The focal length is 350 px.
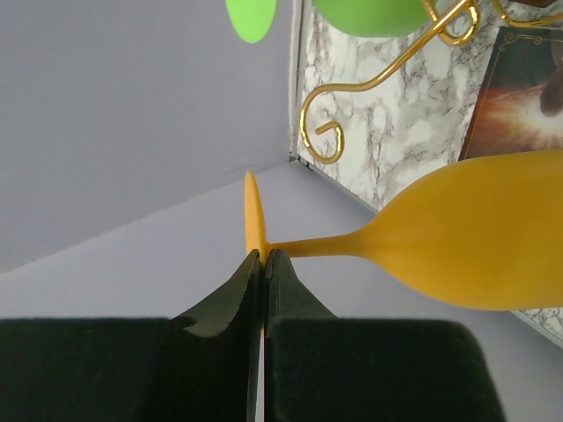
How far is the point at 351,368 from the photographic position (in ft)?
0.101

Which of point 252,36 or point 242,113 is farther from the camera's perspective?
point 242,113

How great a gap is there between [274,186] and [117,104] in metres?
0.328

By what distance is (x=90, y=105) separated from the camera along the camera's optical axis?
489mm

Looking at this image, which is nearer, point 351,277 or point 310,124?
point 351,277

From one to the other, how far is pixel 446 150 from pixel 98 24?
0.487m

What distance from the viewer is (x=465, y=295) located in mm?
154

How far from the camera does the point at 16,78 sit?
42.3cm

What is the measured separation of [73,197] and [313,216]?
405 mm

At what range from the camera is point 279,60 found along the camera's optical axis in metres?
0.641

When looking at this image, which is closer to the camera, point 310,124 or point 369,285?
point 369,285

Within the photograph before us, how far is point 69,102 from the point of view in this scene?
1.548 feet

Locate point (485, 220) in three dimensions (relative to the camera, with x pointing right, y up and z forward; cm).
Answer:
(8.6, -0.2, 14.7)

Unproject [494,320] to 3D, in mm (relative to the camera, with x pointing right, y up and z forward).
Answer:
(301, -150, 489)

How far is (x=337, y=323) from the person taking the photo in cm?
3.4

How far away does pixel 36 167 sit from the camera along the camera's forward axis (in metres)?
0.486

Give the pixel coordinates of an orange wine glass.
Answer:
(475, 233)

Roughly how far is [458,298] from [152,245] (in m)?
0.522
